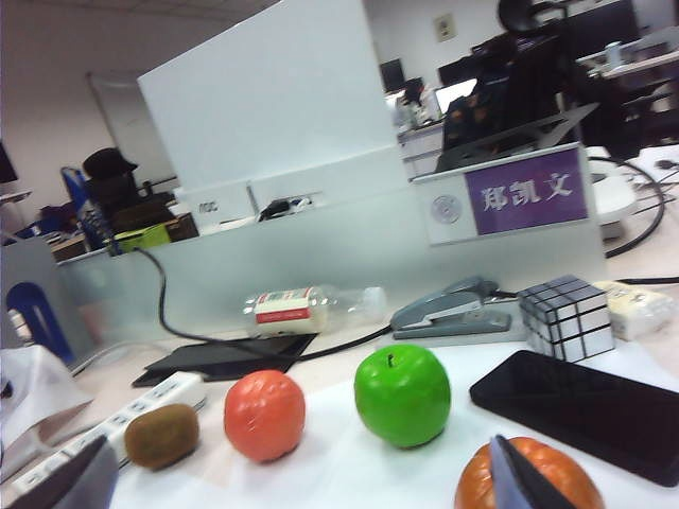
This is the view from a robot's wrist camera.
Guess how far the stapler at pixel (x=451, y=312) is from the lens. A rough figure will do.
About 54 cm from the camera.
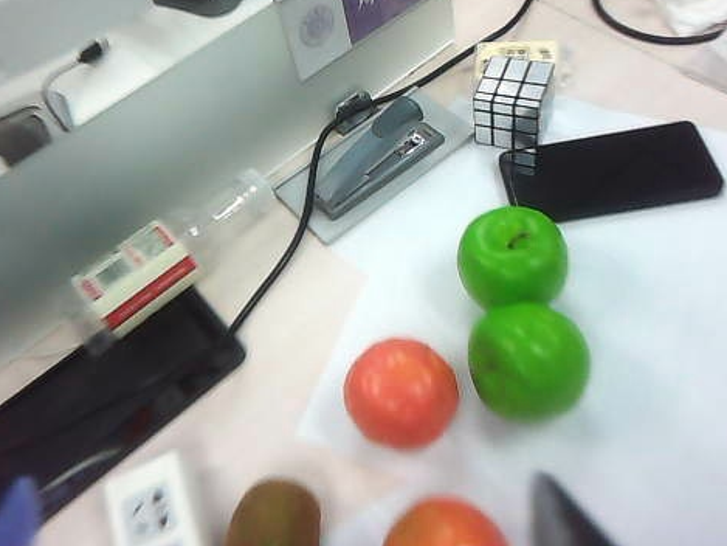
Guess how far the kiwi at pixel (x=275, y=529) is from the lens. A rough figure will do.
About 44 cm from the camera.
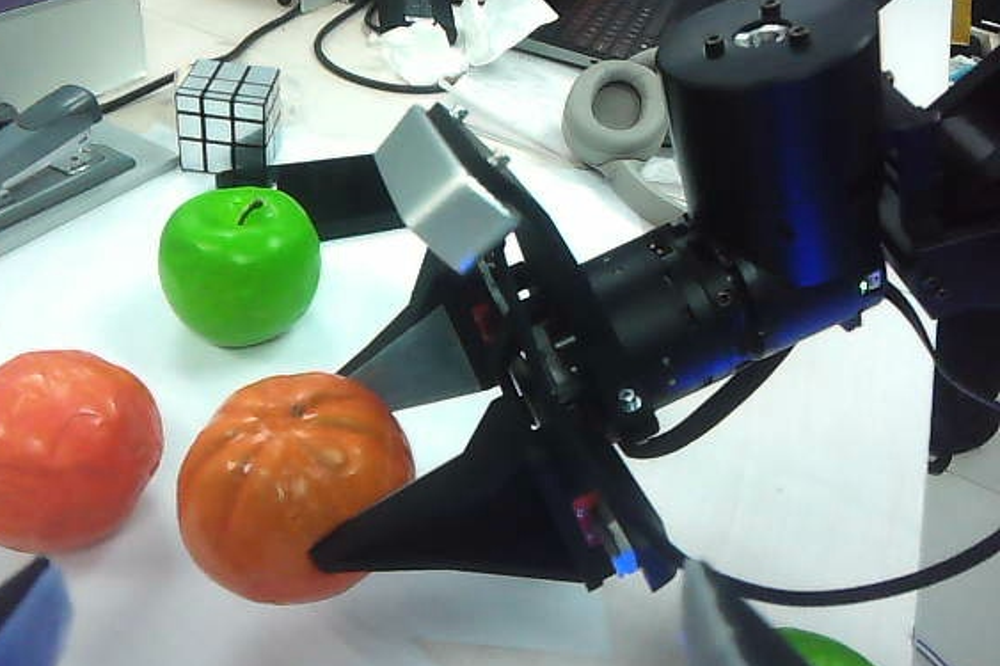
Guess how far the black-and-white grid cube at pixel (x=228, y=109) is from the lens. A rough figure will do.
About 52 cm from the camera.
